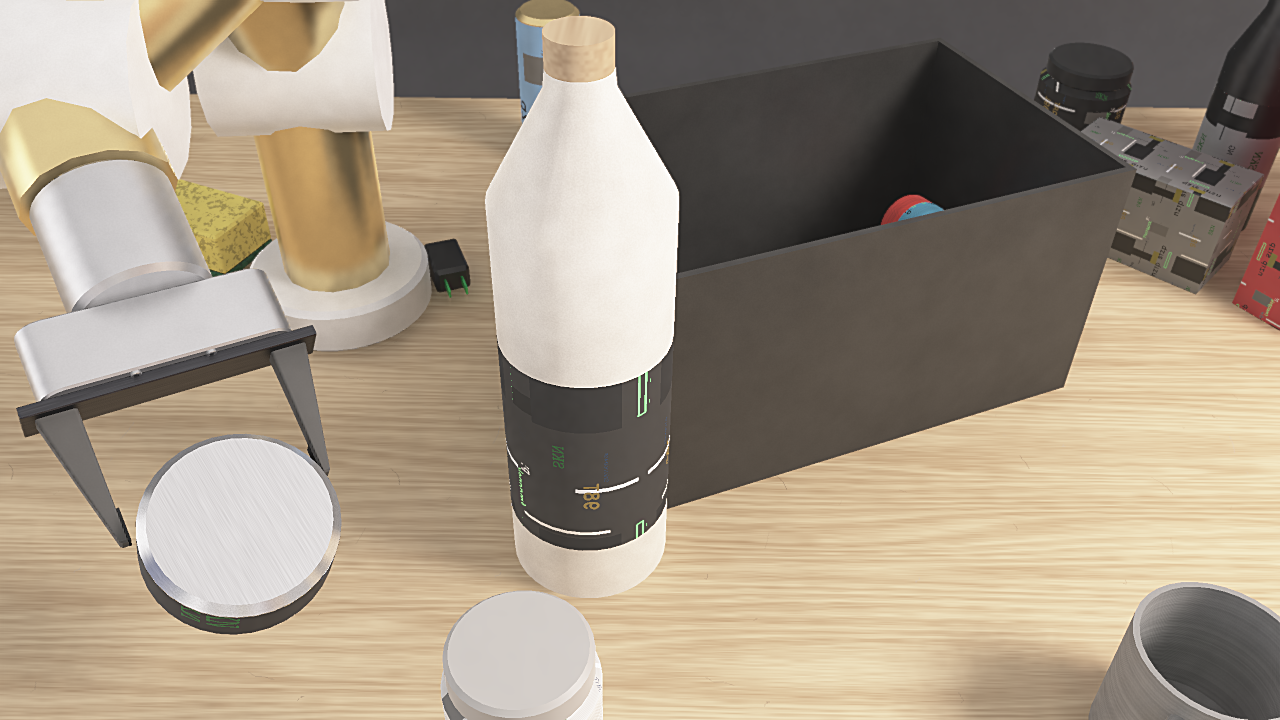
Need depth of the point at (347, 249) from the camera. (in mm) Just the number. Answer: 765
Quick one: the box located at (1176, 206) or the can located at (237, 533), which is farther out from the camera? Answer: box
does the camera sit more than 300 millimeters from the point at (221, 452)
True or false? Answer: True
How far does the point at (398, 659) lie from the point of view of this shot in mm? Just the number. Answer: 591
